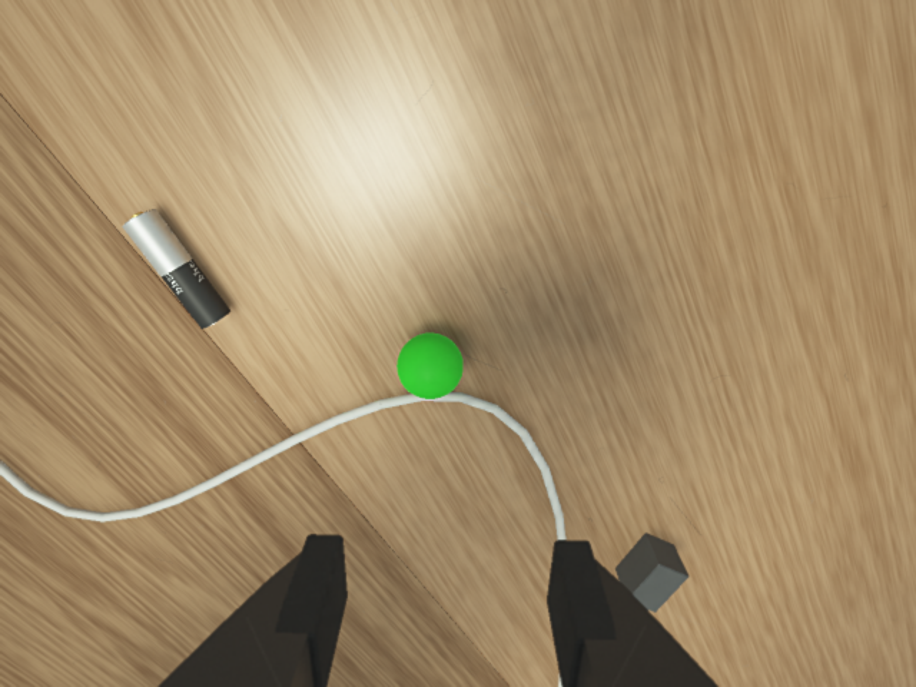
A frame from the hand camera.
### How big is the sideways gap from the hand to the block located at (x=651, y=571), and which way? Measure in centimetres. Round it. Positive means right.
10

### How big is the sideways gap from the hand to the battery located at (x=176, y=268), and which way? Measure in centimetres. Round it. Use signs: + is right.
-11

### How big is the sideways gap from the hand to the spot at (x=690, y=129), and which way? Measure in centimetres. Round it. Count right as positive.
9

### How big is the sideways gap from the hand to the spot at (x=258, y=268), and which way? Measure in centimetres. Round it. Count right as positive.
-8

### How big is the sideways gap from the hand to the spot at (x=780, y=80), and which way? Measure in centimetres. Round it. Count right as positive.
12

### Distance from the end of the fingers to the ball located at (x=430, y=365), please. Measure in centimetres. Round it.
11

